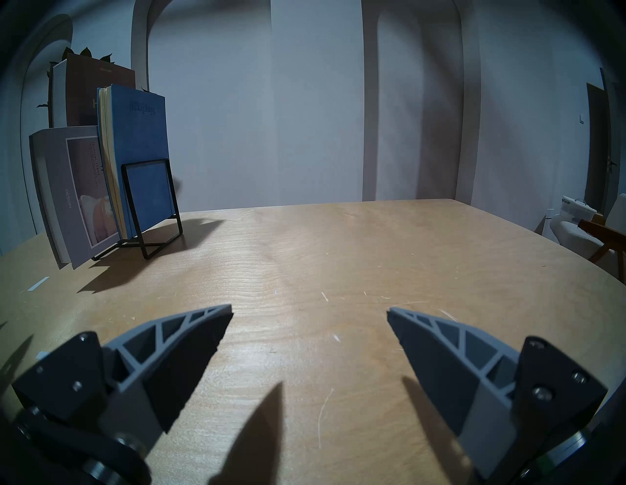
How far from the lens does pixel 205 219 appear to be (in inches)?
20.73

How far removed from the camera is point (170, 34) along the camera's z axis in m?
1.160

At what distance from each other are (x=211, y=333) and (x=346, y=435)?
0.095 meters

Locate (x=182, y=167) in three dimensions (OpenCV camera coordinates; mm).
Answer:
(-816, -488, 1461)

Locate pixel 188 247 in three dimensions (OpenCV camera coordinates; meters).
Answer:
(-0.198, 0.007, 0.380)

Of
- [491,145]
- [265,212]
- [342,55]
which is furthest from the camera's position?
[491,145]

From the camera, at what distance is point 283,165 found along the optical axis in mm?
1352

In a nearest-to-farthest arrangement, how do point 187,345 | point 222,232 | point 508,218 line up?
point 187,345
point 222,232
point 508,218

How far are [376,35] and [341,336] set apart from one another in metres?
1.808

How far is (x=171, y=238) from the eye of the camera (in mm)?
420

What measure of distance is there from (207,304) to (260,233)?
203 millimetres

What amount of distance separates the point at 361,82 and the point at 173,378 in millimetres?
1521

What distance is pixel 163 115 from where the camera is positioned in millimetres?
348

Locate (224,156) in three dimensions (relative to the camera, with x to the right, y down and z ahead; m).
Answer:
(-0.541, -0.547, 1.464)

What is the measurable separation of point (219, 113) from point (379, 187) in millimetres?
1145

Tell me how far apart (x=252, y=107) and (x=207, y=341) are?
1576 millimetres

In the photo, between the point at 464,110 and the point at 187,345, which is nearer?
the point at 187,345

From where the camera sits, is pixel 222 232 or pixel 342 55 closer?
pixel 222 232

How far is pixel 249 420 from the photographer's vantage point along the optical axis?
0.422 feet

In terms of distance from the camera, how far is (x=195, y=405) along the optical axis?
0.136m

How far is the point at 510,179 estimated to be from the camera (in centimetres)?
149.9

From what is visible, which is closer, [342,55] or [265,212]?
[265,212]

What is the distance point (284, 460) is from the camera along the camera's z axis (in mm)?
107
